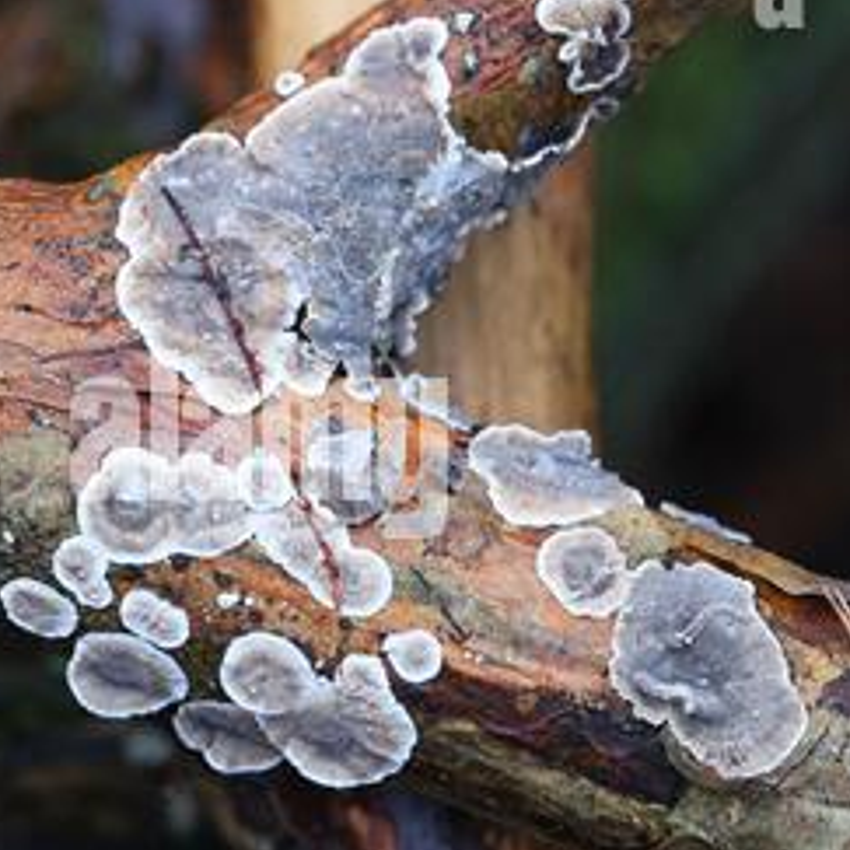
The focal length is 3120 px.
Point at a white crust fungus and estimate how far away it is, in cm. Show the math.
Pixel: (306, 225)
Opposite edges: (152, 348), (449, 92)
Apparent span = sqrt((449 - 152)**2 + (348 - 92)**2) = 392 px
Real span ~ 5.9 cm
Distance from the camera = focal length * real span / apparent span = 3120 * 5.9 / 392 = 47.0 cm
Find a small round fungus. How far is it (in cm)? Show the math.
Pixel: (708, 669)
Opposite edges: (638, 568), (778, 764)
Apparent span = sqrt((778 - 638)**2 + (764 - 568)**2) = 241 px
Real span ~ 3.5 cm
Distance from the camera = focal length * real span / apparent span = 3120 * 3.5 / 241 = 45.3 cm
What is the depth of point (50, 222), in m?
0.468
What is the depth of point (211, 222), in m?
0.464
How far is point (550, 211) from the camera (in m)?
0.530
